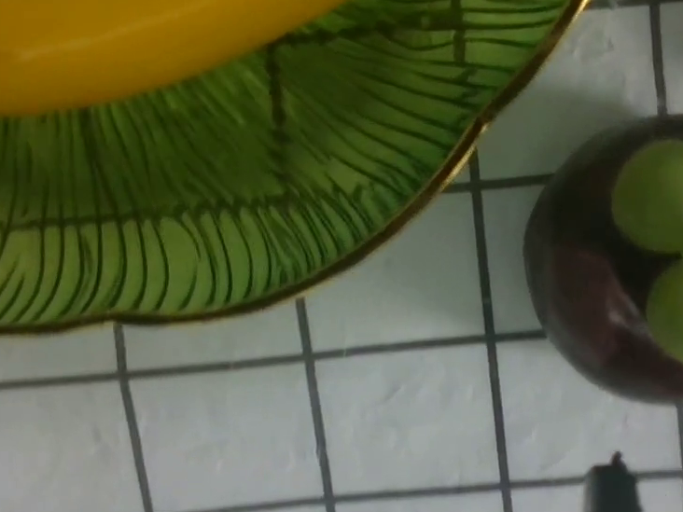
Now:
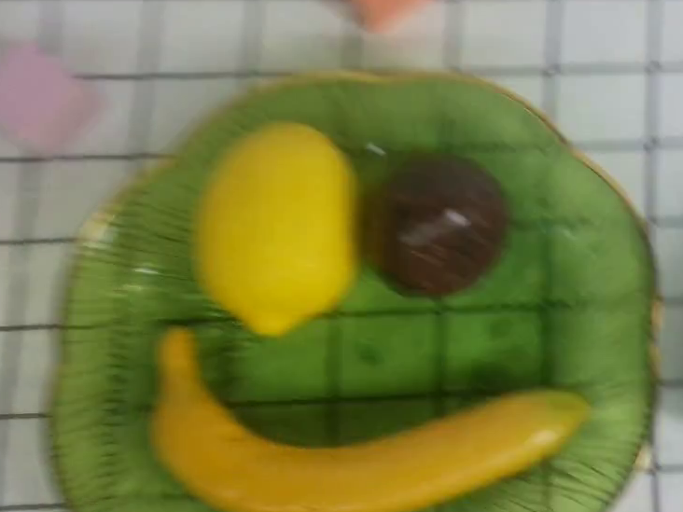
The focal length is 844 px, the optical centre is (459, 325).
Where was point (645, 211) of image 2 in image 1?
out of view
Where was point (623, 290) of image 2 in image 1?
out of view
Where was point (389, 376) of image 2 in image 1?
out of view
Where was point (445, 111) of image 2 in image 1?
out of view
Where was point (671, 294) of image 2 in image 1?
out of view
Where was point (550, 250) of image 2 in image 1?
out of view
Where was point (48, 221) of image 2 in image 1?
out of view
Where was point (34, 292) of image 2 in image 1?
out of view
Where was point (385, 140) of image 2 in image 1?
out of view
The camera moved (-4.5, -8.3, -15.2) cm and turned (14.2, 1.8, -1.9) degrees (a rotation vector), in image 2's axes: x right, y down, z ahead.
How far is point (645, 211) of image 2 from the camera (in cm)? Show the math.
Match in image 1: out of view, so can't triangulate
Estimated depth ~ 39.1 cm
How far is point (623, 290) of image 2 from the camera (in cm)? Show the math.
Match in image 1: out of view, so can't triangulate
Estimated depth ~ 36.2 cm
